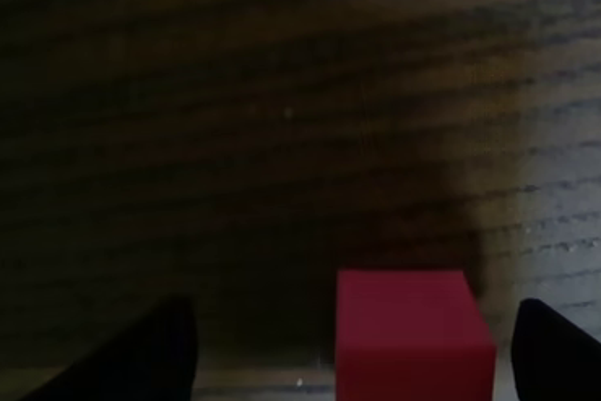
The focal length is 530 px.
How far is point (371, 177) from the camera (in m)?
0.104
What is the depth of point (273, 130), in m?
0.101
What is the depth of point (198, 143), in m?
0.102
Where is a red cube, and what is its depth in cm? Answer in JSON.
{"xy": [415, 340], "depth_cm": 8.0}
